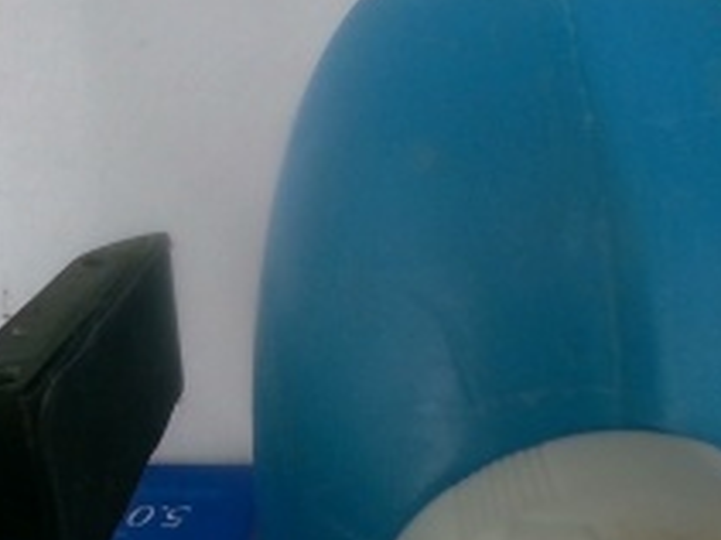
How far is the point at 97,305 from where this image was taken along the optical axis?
82 millimetres

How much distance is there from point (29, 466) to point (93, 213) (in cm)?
16.6

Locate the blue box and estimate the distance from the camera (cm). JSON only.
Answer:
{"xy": [162, 538], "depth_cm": 21.3}

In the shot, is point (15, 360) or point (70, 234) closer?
point (15, 360)

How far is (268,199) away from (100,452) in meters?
0.145

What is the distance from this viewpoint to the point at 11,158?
21.8 cm

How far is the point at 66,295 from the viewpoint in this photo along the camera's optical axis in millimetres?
84

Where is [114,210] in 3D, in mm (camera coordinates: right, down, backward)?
(-73, -18, -222)

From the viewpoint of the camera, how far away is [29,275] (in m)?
0.229

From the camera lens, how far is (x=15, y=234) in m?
0.225

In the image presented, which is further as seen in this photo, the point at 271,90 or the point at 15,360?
the point at 271,90

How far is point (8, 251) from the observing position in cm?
22.7

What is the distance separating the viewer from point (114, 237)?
224 mm

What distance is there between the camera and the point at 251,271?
0.225m

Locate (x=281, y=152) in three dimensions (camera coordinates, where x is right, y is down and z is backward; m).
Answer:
(-0.023, -0.034, -0.214)

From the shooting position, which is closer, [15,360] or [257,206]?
[15,360]

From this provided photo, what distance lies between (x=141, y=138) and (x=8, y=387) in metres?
0.159

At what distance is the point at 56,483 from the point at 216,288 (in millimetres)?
159
